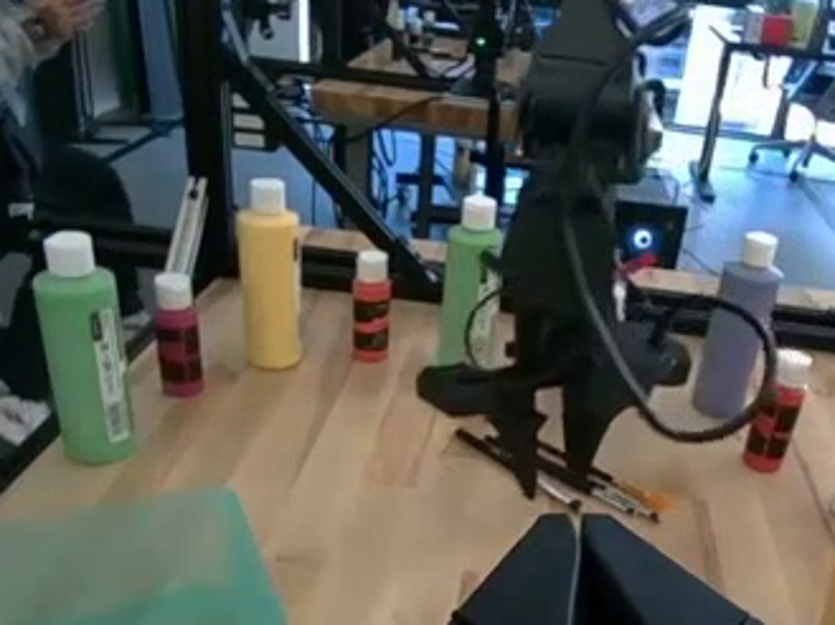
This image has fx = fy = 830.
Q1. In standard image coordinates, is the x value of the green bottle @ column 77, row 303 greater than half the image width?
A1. No

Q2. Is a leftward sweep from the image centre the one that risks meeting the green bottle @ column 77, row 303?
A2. Yes

